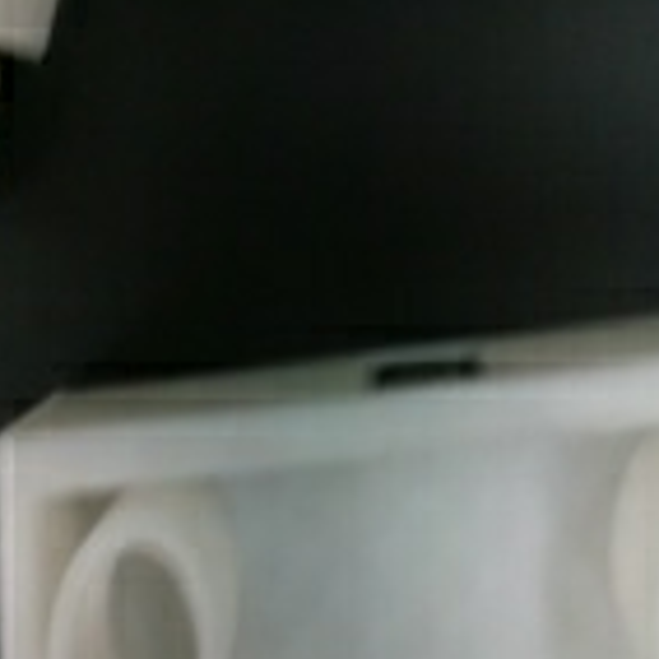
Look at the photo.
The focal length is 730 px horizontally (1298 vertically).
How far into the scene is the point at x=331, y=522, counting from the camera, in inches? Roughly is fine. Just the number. 7
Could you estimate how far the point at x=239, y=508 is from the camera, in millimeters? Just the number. 166
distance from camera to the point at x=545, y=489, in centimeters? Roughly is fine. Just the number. 17
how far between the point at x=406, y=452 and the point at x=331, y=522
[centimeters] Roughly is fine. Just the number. 2
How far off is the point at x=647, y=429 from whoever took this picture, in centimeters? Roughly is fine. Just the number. 16
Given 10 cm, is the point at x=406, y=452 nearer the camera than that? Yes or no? No
